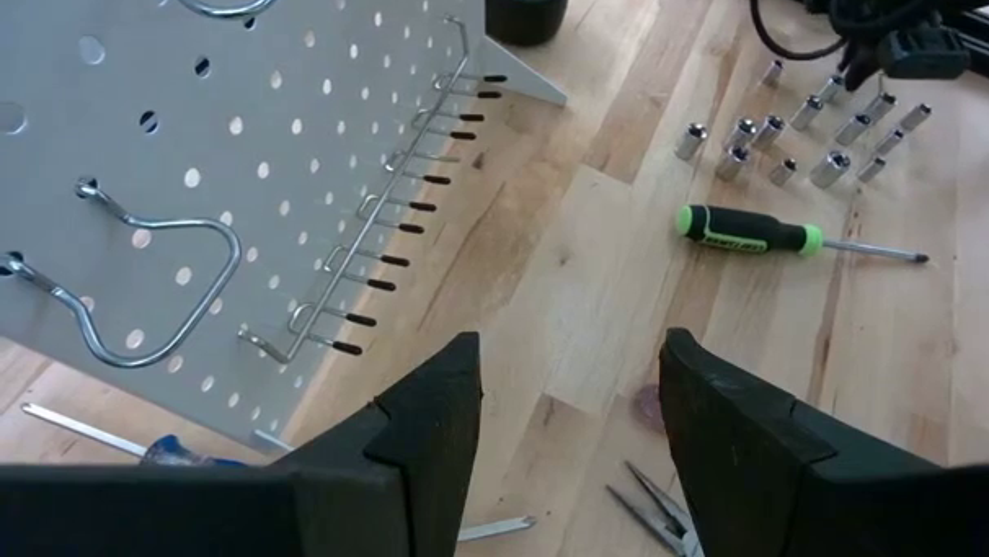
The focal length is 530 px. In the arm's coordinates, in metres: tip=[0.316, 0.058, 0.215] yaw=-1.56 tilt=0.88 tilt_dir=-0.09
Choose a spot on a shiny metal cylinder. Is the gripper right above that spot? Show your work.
Shiny metal cylinder: at (833, 167)
Going straight down, the gripper lands at: (497, 494)
Offset right in the image ~ 0.265 m
Offset up in the image ~ 0.245 m
Image right, in the arm's axes = (cos(yaw), sin(yaw)) = (cos(-1.56), sin(-1.56)) = (0.011, -1.000)
Image up, in the arm's axes = (-sin(yaw), cos(yaw)) = (1.000, 0.011)
Move = offset right * image right + offset up * image up = 0.265 * (0.011, -1.000) + 0.245 * (1.000, 0.011) = (0.248, -0.262) m
Target = tip + move = (0.316, 0.058) + (0.248, -0.262) = (0.564, -0.204) m
Distance to move = sqrt(0.248**2 + (-0.262)**2) = 0.361 m
Lined up (within 0.02 m)? 0.361 >= 0.02, so no
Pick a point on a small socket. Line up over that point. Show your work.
Small socket: at (735, 159)
Going straight down, the gripper lands at: (497, 494)
Offset right in the image ~ 0.191 m
Offset up in the image ~ 0.258 m
Image right, in the arm's axes = (cos(yaw), sin(yaw)) = (cos(-1.56), sin(-1.56)) = (0.011, -1.000)
Image up, in the arm's axes = (-sin(yaw), cos(yaw)) = (1.000, 0.011)
Move = offset right * image right + offset up * image up = 0.191 * (0.011, -1.000) + 0.258 * (1.000, 0.011) = (0.260, -0.188) m
Target = tip + move = (0.316, 0.058) + (0.260, -0.188) = (0.576, -0.130) m
Distance to move = sqrt(0.260**2 + (-0.188)**2) = 0.321 m
Lined up to begin with (within 0.02 m)? 0.321 >= 0.02, so no
